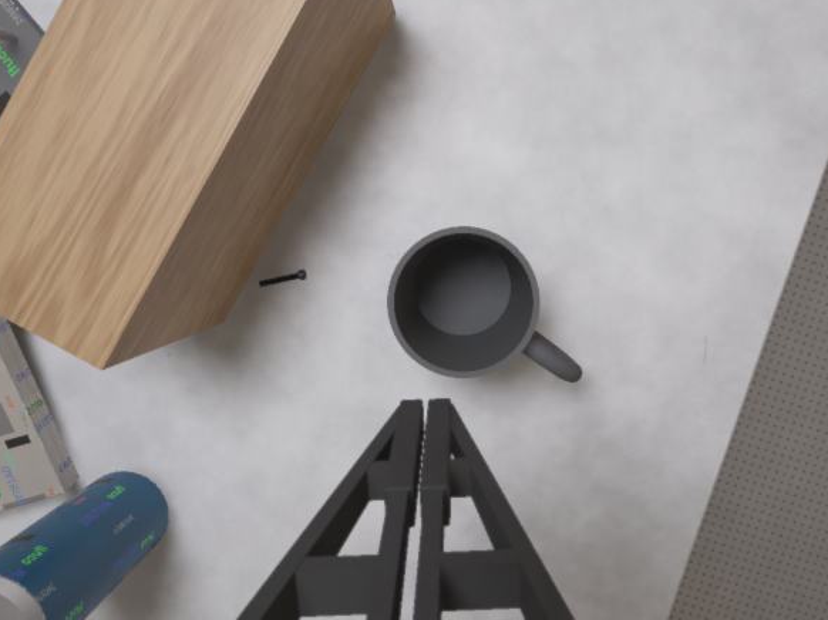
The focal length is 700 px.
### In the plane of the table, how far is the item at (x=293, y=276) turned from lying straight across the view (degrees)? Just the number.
13

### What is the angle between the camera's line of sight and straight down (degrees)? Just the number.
7

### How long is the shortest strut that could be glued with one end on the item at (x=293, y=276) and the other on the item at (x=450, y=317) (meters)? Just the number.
0.061

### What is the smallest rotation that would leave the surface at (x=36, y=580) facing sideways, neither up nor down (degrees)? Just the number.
0

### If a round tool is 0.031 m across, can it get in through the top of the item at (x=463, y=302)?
yes

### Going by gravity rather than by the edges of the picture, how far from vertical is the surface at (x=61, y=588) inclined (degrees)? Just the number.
0

